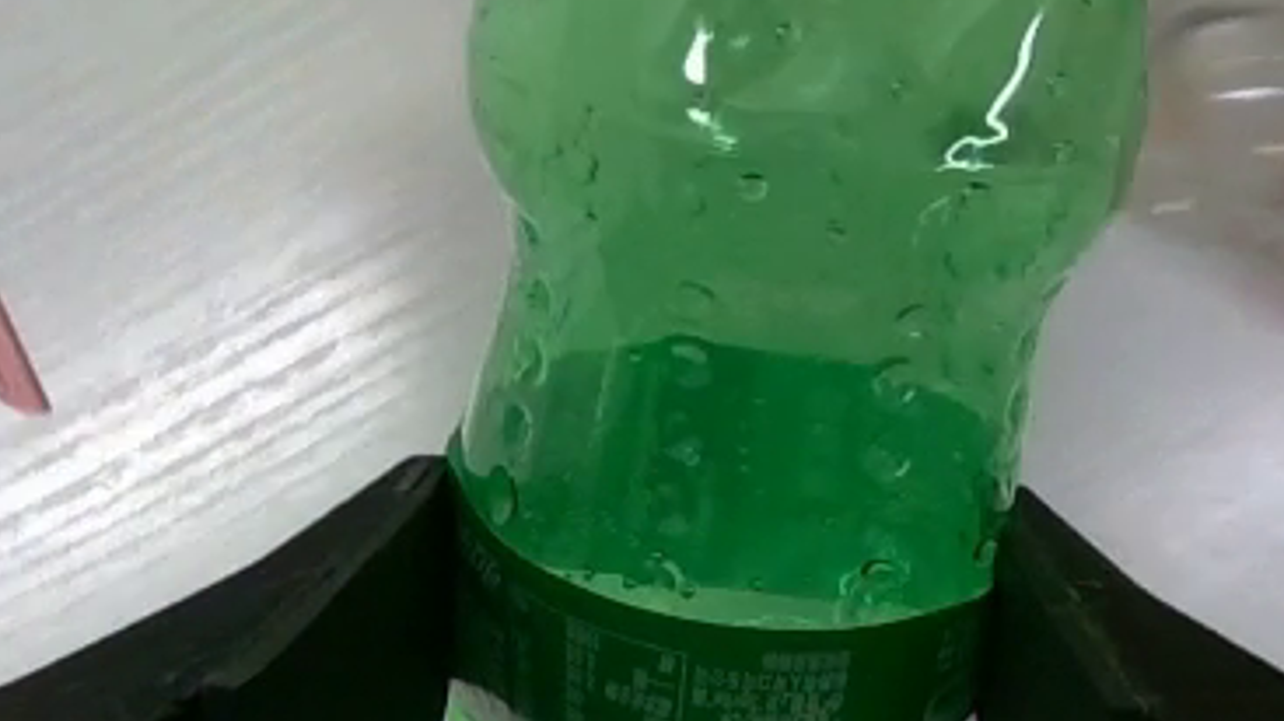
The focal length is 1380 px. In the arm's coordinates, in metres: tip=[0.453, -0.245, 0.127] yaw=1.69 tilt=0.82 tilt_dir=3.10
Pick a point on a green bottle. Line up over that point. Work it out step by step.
Green bottle: at (806, 57)
Going straight down, the gripper lands at: (713, 502)
Error right in the image ≈ 0.003 m
Error up in the image ≈ 0.043 m
Image right, in the arm's axes = (cos(yaw), sin(yaw)) = (cos(1.69), sin(1.69)) = (-0.119, 0.993)
Image up, in the arm's axes = (-sin(yaw), cos(yaw)) = (-0.993, -0.119)
Move = error right · image right + error up · image up = 0.003 · (-0.119, 0.993) + 0.043 · (-0.993, -0.119) = (-0.043, -0.002) m
Target = tip + move = (0.453, -0.245) + (-0.043, -0.002) = (0.410, -0.247) m
Distance to move = √((-0.043)² + (-0.002)²) = 0.043 m
Already lined up (within 0.02 m)? 0.043 ≥ 0.02, so no
